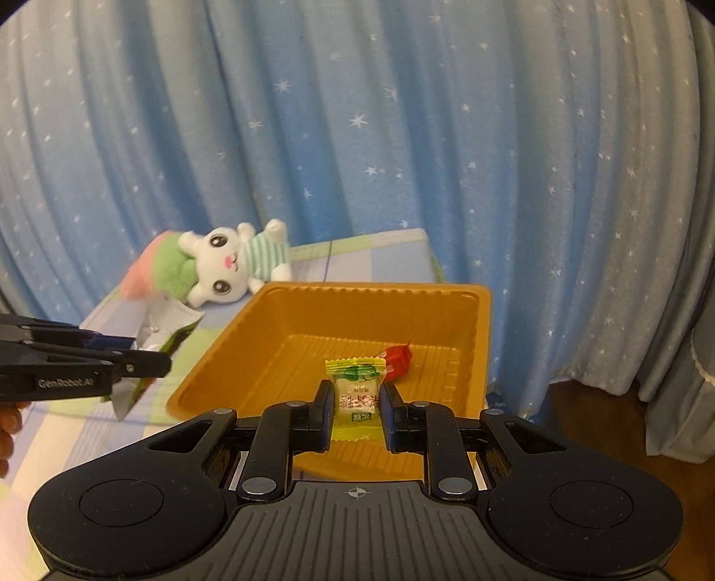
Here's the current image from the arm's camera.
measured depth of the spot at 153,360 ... 18.7cm
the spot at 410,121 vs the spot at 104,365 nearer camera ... The spot at 104,365
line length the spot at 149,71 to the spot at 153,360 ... 76.5cm
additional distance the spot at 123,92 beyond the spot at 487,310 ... 20.7cm
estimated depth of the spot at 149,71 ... 51.7cm
